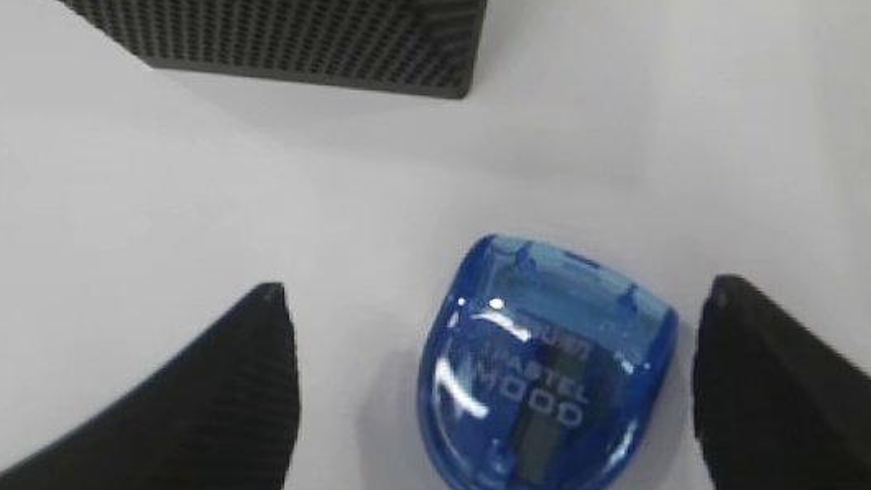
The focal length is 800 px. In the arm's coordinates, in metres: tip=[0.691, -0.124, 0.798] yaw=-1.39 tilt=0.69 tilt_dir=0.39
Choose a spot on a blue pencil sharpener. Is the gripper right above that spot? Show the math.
Blue pencil sharpener: at (544, 377)
Where the gripper would land: (498, 305)
Offset right in the picture ≈ 0.007 m
Offset up in the picture ≈ -0.010 m
Picture right, in the arm's axes = (cos(yaw), sin(yaw)) = (cos(-1.39), sin(-1.39)) = (0.180, -0.984)
Picture up, in the arm's axes = (-sin(yaw), cos(yaw)) = (0.984, 0.180)
Move = offset right × picture right + offset up × picture up = 0.007 × (0.180, -0.984) + (-0.010) × (0.984, 0.180) = (-0.009, -0.009) m
Target = tip + move = (0.691, -0.124) + (-0.009, -0.009) = (0.682, -0.133) m
Distance to move = √((-0.009)² + (-0.009)²) = 0.013 m
Lined up (within 0.02 m)? 0.013 < 0.02, so yes
